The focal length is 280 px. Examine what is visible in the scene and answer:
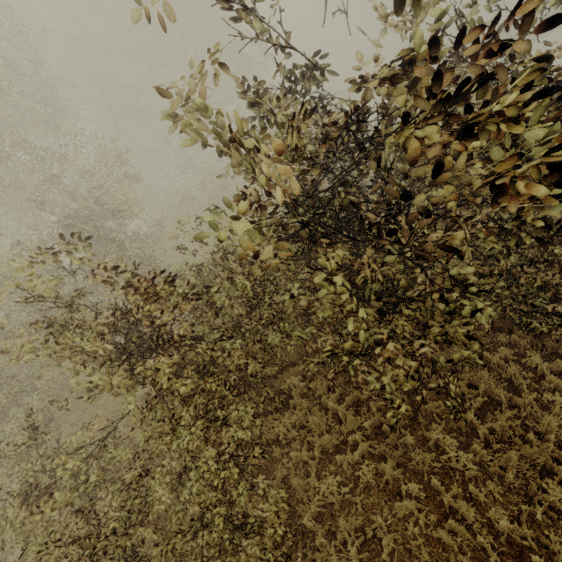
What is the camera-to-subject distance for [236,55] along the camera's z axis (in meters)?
22.6

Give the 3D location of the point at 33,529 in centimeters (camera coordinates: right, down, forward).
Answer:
(-373, 376, 424)

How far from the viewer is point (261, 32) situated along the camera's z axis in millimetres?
3047

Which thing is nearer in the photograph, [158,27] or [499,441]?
[499,441]

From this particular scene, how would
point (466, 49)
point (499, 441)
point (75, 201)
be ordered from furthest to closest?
point (75, 201), point (499, 441), point (466, 49)

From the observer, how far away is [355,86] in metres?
3.25

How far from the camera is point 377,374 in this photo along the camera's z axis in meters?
4.56

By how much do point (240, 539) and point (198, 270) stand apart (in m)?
5.24

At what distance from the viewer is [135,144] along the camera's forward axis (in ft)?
60.0

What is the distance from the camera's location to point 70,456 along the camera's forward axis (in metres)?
5.12

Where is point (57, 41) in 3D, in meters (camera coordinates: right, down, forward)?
(-15.56, -16.66, 19.56)

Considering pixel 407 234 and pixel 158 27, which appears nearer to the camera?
pixel 407 234

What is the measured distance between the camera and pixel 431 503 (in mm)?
4961

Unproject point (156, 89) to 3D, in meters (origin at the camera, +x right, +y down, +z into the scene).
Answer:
(-1.13, -1.74, 2.55)

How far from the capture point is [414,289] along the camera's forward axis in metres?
3.56

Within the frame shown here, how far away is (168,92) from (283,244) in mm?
1848

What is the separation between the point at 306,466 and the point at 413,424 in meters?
2.48

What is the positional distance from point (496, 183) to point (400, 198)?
2.04 feet

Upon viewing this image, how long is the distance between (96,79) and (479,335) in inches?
895

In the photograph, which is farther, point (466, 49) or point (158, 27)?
point (158, 27)

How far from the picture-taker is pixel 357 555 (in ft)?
15.6

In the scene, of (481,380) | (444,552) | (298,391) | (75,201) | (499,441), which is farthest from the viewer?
(75,201)

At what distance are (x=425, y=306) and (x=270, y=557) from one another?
4408 mm
